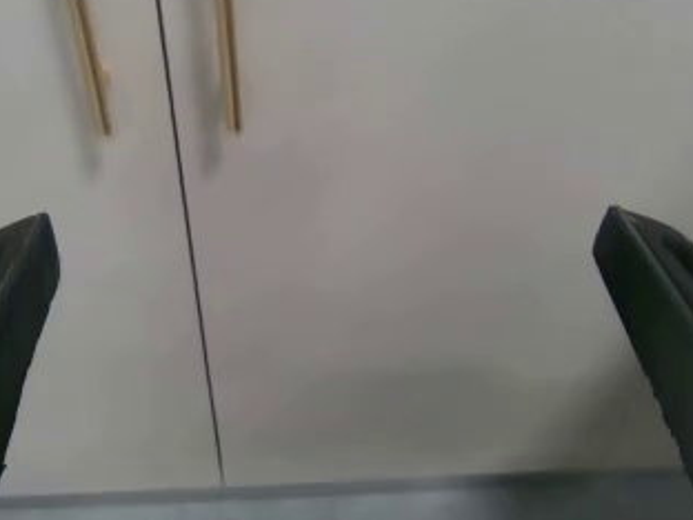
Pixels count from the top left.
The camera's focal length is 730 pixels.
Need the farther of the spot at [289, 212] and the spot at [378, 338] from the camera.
the spot at [378, 338]
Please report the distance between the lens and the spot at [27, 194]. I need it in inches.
18.6 in
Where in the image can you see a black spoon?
black spoon not visible
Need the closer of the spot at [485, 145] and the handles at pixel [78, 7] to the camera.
the handles at pixel [78, 7]
